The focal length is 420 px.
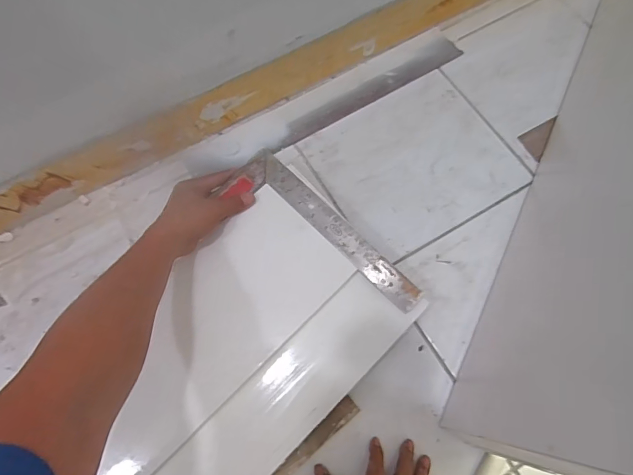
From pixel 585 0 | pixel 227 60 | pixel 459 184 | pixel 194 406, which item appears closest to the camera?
pixel 194 406

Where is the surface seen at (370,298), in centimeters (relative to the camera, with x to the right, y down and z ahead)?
(6.9, 7.9, 53.2)

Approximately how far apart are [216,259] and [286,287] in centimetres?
9.8

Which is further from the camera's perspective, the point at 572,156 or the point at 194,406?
the point at 572,156

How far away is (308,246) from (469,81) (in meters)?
0.429

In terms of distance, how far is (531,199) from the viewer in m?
0.618

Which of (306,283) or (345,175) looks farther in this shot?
(345,175)

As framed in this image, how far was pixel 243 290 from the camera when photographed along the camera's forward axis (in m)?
0.538

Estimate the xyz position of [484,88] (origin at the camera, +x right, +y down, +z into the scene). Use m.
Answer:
(0.290, -0.256, 0.716)

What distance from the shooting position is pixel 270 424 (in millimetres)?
501

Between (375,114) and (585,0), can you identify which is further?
(585,0)

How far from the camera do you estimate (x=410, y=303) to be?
0.528m

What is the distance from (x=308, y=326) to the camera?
52.8 cm

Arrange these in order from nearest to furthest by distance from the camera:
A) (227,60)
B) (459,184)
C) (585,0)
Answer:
(227,60) → (459,184) → (585,0)

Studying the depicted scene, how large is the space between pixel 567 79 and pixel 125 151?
2.386 ft

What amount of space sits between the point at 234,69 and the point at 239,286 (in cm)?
31.6

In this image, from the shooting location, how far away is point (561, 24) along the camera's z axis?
76.2cm

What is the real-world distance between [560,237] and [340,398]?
0.350 m

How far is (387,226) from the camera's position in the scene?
2.064ft

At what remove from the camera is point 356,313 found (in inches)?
20.88

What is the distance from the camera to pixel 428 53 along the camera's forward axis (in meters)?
0.741

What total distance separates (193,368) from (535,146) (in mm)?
609

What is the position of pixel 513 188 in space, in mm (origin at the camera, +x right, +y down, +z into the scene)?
(306, -75, 642)
